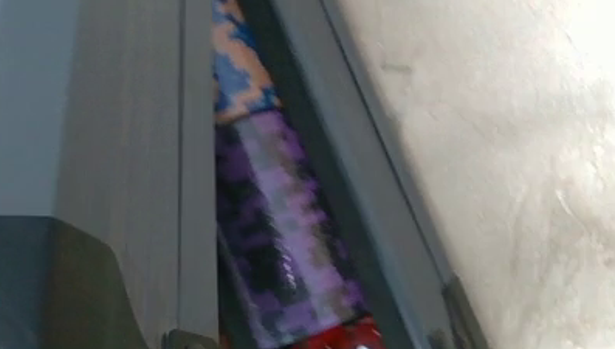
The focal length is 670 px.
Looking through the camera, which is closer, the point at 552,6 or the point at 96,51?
the point at 96,51

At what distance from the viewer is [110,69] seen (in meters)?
0.133

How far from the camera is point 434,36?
0.240m

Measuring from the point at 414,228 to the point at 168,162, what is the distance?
10.6 cm

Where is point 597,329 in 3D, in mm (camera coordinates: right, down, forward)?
(95, 51, 219)

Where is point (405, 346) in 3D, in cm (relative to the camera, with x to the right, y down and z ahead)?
(2.9, 5.1, 19.7)

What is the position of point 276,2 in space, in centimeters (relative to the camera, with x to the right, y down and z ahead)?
(-1.0, -5.3, 21.2)

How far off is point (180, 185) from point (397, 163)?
4.31 inches

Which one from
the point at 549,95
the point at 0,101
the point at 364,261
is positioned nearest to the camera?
the point at 0,101

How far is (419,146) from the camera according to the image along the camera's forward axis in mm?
245

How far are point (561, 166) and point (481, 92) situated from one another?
3.7 centimetres

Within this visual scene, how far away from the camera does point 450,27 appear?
237 millimetres

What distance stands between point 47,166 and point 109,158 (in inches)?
0.56

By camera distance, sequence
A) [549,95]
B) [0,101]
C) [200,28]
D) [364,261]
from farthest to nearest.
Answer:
1. [549,95]
2. [364,261]
3. [200,28]
4. [0,101]

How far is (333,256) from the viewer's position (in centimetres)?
20.1

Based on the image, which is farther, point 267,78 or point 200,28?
point 267,78

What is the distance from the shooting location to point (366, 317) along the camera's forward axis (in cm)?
20.9

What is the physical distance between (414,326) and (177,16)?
0.108 meters

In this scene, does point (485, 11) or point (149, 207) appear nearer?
point (149, 207)

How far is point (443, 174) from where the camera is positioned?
241 mm

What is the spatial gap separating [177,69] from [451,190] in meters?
0.122

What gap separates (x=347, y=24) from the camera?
25.5 centimetres

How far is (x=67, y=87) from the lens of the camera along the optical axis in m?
0.120
